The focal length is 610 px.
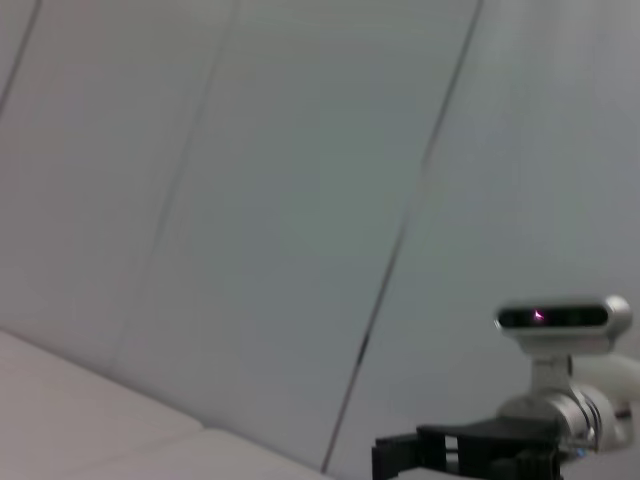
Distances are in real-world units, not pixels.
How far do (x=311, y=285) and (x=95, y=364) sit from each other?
391mm

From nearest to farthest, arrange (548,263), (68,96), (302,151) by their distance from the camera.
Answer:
1. (548,263)
2. (302,151)
3. (68,96)

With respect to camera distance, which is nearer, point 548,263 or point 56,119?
point 548,263

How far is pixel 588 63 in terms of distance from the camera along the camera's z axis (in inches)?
32.07

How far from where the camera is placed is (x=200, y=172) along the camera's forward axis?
972 mm

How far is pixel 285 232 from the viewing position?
91.3 centimetres

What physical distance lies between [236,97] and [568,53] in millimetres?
485

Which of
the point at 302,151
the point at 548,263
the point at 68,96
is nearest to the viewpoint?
the point at 548,263

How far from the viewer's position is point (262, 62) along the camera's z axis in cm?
96.1

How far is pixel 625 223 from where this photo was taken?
30.37 inches

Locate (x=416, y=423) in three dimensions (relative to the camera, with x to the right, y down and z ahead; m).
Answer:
(0.139, 0.243, 0.826)

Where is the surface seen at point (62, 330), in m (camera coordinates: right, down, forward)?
(-0.417, 0.145, 1.023)

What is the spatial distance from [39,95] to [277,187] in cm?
49.1

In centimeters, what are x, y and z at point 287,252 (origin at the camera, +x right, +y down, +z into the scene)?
(-3.9, 1.3, 90.9)

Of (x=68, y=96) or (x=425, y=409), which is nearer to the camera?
(x=425, y=409)

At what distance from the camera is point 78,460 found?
0.66 meters

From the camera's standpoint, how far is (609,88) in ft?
2.63

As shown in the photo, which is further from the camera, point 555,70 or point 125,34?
point 125,34

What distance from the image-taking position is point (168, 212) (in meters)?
0.98

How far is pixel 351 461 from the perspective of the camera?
33.46 inches

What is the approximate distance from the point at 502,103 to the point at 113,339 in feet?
2.28

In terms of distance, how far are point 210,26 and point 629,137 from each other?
0.65 metres

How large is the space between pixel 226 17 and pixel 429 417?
2.259 ft
